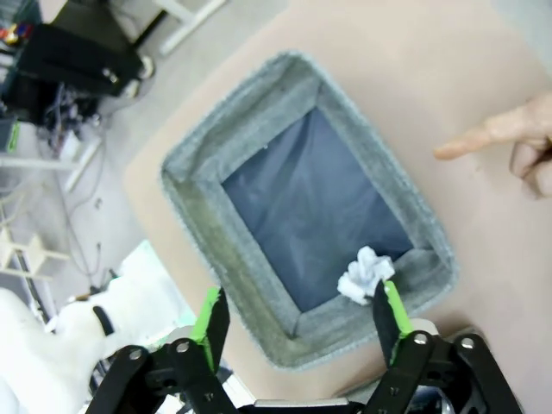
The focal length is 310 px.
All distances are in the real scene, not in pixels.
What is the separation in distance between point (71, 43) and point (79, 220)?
1245 millimetres

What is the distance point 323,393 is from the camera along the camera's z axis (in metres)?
0.383

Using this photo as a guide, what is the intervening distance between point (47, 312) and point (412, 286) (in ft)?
9.524

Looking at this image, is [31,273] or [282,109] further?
[31,273]

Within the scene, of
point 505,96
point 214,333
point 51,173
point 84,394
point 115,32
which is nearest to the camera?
point 214,333

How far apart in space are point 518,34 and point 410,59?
167 millimetres

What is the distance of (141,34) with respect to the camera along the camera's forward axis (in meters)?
1.488

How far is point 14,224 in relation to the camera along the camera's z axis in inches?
86.81

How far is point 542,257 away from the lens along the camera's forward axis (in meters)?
0.280

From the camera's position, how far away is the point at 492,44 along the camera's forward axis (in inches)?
11.23

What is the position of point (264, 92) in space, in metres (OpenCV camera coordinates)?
(-0.012, -0.136, 0.339)

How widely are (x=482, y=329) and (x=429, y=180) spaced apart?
19.5 centimetres

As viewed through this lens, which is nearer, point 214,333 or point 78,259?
point 214,333

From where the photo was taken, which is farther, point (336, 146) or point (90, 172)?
point (90, 172)

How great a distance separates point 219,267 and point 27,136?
2.827 metres

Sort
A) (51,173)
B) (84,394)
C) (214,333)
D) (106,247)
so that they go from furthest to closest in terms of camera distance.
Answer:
(51,173)
(106,247)
(84,394)
(214,333)

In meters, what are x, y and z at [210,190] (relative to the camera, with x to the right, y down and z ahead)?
(-0.086, -0.031, 0.414)

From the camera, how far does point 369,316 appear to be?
321mm

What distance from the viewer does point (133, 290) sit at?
1.860 ft

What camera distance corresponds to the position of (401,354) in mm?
88

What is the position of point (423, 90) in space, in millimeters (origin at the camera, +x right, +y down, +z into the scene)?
(174, -145, 325)

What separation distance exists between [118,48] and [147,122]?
17.64 inches

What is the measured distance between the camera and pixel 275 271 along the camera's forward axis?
1.298ft
